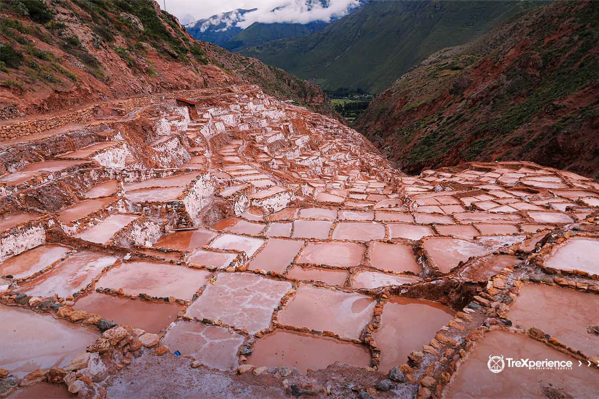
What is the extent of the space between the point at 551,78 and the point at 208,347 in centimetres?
3855

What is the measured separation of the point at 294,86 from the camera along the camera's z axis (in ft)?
240

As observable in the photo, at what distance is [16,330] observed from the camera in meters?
4.69

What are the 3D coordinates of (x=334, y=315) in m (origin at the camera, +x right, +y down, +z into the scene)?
(0.63, 2.10, 5.71)

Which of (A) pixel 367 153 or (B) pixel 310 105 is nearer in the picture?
(A) pixel 367 153

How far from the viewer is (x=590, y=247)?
244 inches

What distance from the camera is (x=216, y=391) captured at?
3.92 metres

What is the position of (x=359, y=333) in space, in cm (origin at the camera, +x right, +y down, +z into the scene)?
(101, 226, 530)

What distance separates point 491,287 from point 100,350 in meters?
5.98

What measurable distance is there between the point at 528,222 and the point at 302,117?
105ft

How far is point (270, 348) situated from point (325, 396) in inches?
54.2

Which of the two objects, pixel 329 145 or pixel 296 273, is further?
pixel 329 145

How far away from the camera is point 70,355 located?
4.27 m

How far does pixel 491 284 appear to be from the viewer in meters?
5.31

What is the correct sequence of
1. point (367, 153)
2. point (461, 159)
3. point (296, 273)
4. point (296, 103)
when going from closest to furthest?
1. point (296, 273)
2. point (461, 159)
3. point (367, 153)
4. point (296, 103)

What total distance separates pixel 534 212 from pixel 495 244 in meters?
5.54

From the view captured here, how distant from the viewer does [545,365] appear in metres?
3.78

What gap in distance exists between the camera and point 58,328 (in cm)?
476

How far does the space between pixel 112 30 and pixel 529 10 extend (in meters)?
61.1

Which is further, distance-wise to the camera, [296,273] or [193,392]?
[296,273]

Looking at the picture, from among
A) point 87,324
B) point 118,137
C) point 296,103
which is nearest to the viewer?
point 87,324

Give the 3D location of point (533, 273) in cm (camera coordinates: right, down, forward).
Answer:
(411, 131, 552)

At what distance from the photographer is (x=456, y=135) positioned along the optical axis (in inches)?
1331
